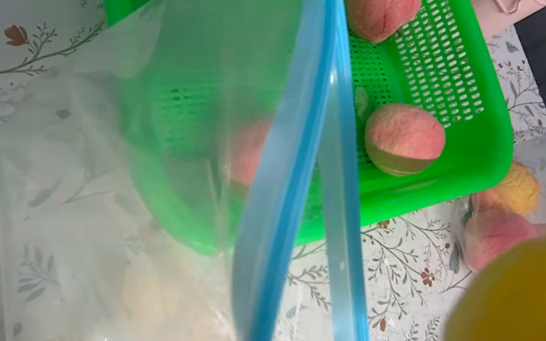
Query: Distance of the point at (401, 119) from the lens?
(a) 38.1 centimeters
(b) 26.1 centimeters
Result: (a)
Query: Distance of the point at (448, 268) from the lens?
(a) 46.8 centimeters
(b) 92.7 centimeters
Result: (a)
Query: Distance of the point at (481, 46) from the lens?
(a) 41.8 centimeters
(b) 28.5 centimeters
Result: (a)
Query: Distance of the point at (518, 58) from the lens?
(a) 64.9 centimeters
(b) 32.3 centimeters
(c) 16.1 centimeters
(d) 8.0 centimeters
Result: (a)
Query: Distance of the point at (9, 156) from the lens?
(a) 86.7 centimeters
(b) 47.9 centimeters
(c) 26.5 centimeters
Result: (c)
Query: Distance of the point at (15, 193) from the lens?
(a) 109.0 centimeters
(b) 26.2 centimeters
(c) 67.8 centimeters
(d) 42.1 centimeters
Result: (b)
